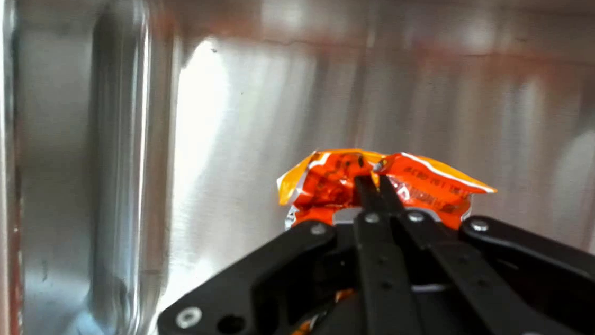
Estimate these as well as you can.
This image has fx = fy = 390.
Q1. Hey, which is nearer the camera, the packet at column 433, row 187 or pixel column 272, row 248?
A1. pixel column 272, row 248

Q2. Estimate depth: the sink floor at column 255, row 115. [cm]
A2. 31.0 centimetres

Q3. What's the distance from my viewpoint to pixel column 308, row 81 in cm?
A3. 30.0 centimetres

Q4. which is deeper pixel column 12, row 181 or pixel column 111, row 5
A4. pixel column 111, row 5

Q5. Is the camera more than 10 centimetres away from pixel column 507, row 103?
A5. yes

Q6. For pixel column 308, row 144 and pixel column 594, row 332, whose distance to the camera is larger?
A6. pixel column 308, row 144

